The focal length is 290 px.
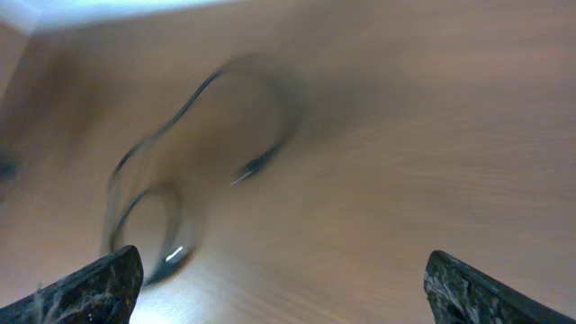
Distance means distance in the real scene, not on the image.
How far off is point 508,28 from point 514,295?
315mm

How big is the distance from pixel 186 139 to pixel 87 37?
0.472 meters

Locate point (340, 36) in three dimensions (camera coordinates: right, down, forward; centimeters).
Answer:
(6.9, -15.5, 36.3)

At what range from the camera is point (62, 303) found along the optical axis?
0.063 metres

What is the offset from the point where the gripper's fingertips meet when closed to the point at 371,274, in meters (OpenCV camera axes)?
(0.080, 0.071, 0.177)

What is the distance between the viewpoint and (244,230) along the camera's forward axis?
1.129 ft

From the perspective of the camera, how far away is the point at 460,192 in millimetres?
259

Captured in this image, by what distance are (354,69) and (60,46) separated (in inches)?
30.31

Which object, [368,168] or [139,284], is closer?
[139,284]

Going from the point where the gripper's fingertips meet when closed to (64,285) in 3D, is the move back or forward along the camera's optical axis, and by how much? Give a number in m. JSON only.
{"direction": "back", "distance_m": 0.029}

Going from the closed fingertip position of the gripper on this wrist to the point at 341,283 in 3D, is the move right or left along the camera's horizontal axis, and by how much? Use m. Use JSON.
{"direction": "right", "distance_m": 0.054}

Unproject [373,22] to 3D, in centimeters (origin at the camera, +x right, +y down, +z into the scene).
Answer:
(10.6, -16.6, 34.8)

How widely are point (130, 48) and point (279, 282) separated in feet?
1.753

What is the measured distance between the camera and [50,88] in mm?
679

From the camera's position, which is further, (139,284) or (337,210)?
(337,210)

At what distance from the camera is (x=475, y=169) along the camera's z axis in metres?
0.259

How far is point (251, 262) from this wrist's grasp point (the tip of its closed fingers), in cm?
25.0

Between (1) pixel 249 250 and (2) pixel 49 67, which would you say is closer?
(1) pixel 249 250

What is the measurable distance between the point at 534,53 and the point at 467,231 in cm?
17.5

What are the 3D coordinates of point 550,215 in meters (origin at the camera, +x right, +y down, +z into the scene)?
(0.209, 0.043, 0.228)

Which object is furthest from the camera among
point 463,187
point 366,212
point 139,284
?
point 366,212

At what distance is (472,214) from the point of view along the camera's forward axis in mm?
251

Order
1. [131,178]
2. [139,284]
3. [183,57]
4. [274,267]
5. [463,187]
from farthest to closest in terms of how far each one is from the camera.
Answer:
[183,57]
[131,178]
[274,267]
[463,187]
[139,284]

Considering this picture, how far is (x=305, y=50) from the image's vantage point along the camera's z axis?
14.99 inches

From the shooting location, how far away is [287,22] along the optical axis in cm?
40.8

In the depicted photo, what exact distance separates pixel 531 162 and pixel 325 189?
18.2 cm

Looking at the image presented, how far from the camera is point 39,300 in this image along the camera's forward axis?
0.060 m
